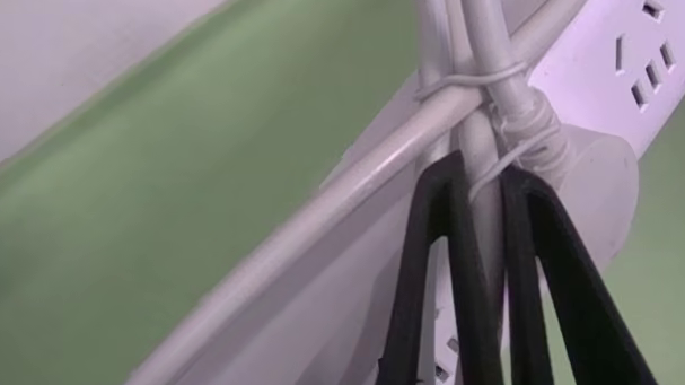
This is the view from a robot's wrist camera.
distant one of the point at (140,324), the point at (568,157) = The point at (140,324).
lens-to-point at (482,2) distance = 161 mm.
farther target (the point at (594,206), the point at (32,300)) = The point at (32,300).
